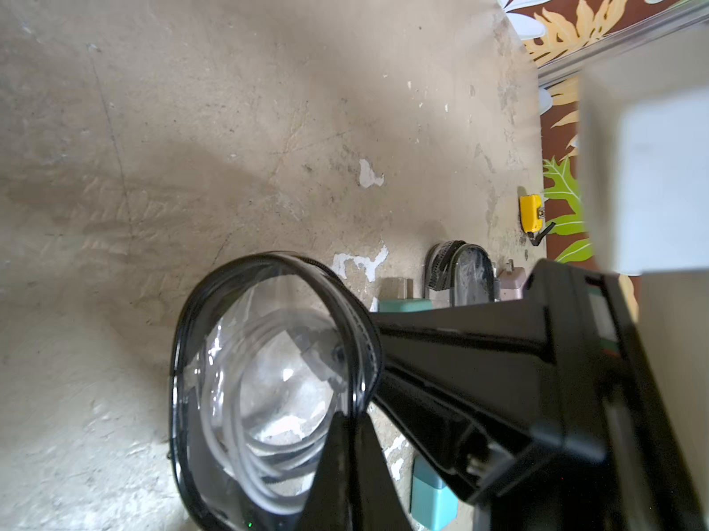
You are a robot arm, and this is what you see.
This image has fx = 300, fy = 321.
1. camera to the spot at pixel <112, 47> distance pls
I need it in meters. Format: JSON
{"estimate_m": 0.122}
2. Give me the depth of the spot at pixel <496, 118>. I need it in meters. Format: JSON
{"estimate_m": 0.443}
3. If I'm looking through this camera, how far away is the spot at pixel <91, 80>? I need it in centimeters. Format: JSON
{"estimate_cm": 11.7}
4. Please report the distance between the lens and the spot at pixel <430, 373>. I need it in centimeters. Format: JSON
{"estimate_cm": 9.5}
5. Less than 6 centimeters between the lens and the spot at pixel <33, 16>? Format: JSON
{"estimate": false}
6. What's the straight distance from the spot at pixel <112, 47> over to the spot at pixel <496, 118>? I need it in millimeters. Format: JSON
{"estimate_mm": 462}
